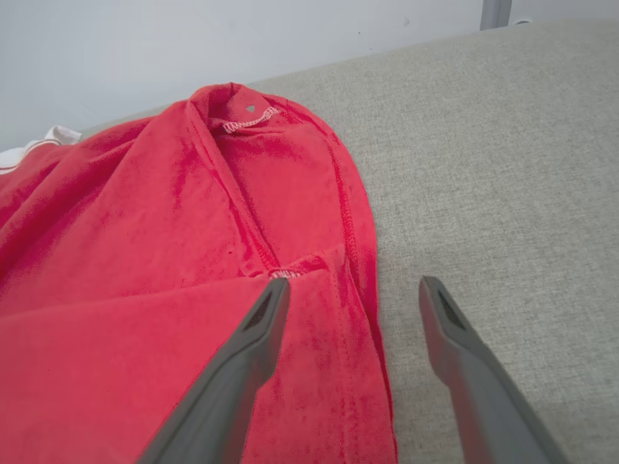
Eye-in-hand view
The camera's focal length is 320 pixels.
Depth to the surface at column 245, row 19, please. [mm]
414
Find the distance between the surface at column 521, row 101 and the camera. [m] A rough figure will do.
0.21
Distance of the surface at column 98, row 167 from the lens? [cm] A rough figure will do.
24
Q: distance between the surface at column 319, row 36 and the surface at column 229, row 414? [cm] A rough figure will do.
48
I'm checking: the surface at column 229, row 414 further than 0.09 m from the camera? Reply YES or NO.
NO.
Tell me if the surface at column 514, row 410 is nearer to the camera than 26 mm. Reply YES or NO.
NO.
